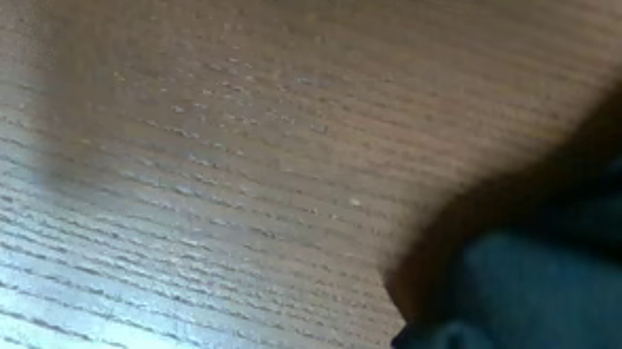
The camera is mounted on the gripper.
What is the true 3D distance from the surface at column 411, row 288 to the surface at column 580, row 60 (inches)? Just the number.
3.0
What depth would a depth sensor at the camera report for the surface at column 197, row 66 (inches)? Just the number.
6.9
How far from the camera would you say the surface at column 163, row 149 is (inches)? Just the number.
6.9
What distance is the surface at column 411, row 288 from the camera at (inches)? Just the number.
7.8
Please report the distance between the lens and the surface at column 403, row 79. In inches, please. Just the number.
7.3
